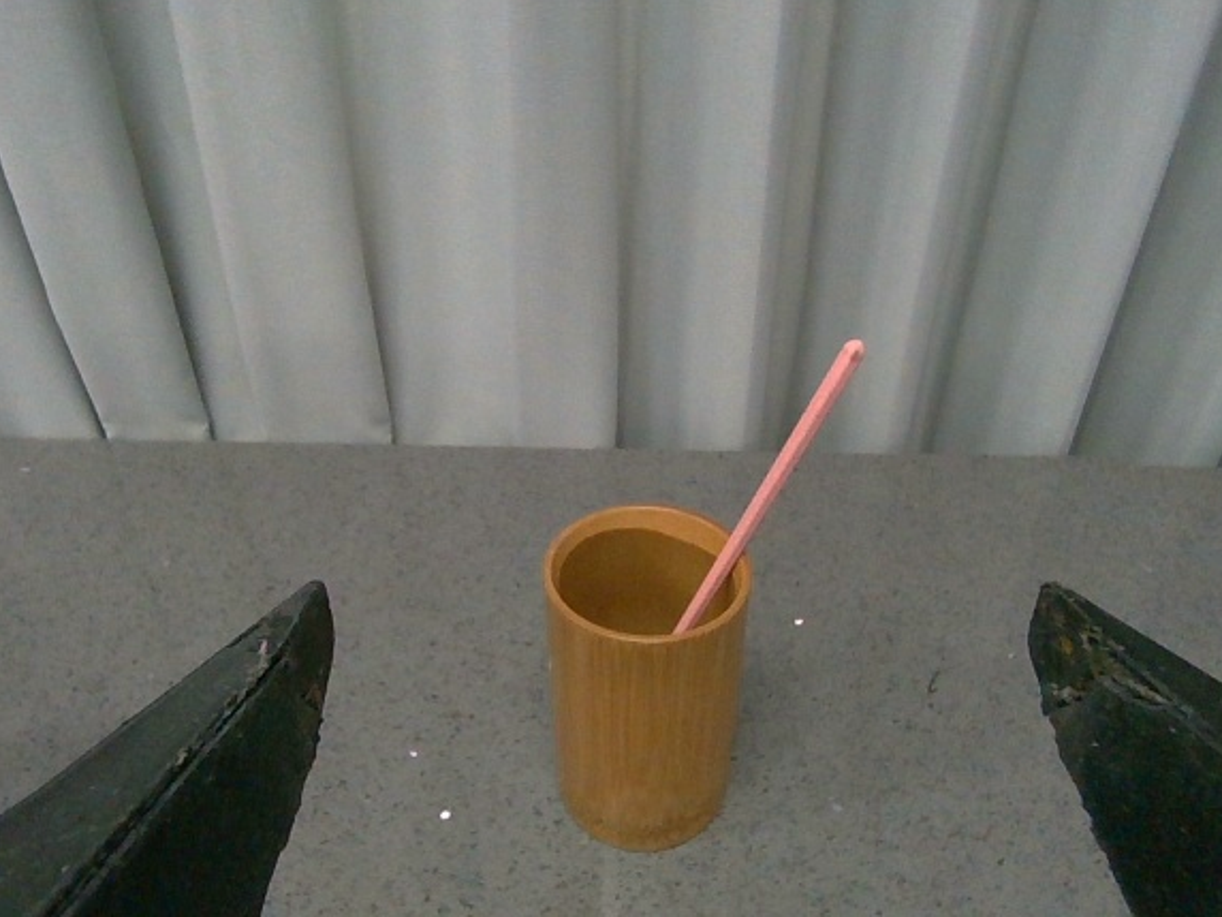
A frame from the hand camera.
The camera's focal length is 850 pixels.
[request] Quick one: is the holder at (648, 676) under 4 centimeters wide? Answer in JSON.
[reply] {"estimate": false}
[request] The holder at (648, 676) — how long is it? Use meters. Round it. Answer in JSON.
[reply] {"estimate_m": 0.15}
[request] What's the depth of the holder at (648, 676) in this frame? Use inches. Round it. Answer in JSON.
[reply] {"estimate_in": 12}
